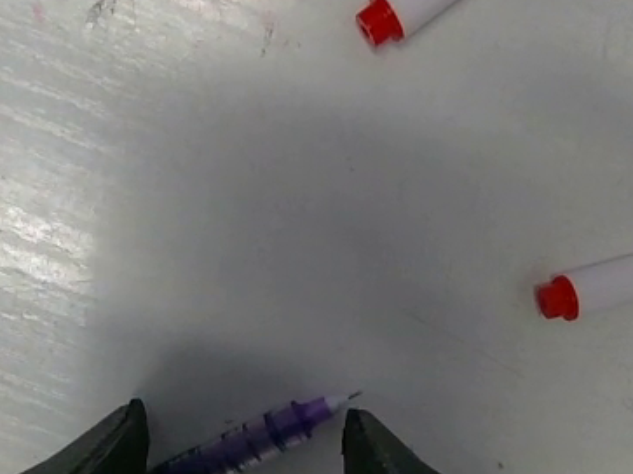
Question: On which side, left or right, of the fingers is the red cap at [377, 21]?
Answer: I'm going with right.

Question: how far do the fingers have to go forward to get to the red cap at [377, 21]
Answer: The red cap at [377, 21]: 39 millimeters.

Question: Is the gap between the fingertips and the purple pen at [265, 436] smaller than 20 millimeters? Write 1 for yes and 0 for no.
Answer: 1

